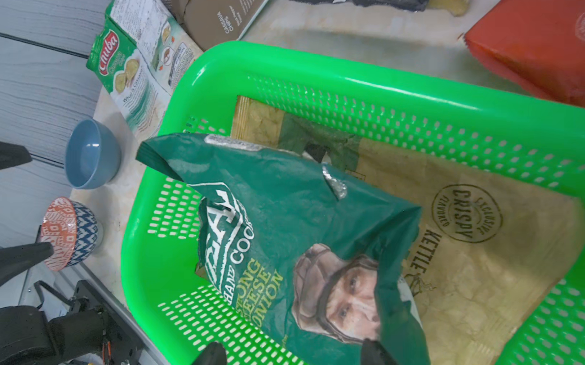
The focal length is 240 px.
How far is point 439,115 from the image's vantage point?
0.15 meters

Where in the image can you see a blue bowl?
[91,153]

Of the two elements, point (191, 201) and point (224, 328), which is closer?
point (224, 328)

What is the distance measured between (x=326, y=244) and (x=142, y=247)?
0.21 meters

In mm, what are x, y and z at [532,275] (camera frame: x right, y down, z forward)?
(154, 56, 149)

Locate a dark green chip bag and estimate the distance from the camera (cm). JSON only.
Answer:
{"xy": [290, 239], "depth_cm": 17.5}

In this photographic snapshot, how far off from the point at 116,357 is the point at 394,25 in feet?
1.85

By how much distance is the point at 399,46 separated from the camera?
0.26 m

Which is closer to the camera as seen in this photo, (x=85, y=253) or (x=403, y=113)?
(x=403, y=113)

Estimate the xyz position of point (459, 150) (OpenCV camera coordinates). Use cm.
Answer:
(11.2, -1.9, 16.4)

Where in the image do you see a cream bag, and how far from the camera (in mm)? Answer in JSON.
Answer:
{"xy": [477, 277], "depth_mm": 173}

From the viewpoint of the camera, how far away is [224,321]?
0.759 ft

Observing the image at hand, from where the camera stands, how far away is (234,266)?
0.688 ft

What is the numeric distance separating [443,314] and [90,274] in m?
0.55

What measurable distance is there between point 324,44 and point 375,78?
0.16 metres

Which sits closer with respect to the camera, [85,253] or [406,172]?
[406,172]

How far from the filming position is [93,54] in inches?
18.46

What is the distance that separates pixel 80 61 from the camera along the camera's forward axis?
0.51 metres

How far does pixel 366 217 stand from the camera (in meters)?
0.15

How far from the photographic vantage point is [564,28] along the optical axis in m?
0.18
